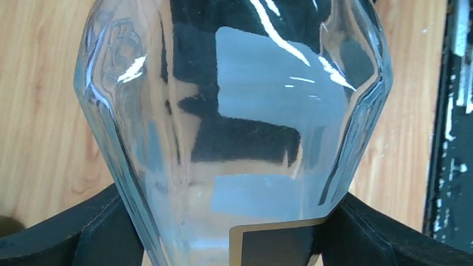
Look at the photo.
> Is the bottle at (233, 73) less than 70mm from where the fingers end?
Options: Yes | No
No
